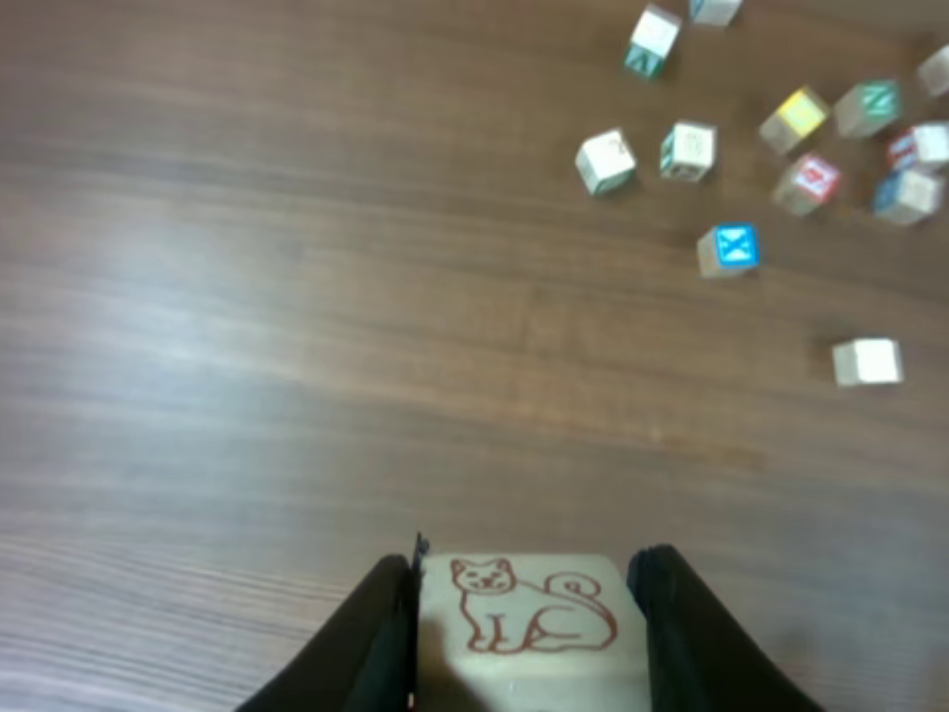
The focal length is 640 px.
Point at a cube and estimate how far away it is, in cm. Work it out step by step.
Location: (605, 159)
Edges: (592, 137), (617, 186)
Size in pixels = sqrt((617 - 592)**2 + (186 - 137)**2) = 55 px
Actual size ~ 3.9 cm
Distance = focal length * actual size / size in pixels = 640 * 3.9 / 55 = 45.4 cm
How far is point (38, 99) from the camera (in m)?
0.43
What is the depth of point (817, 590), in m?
0.46
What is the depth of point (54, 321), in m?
0.41
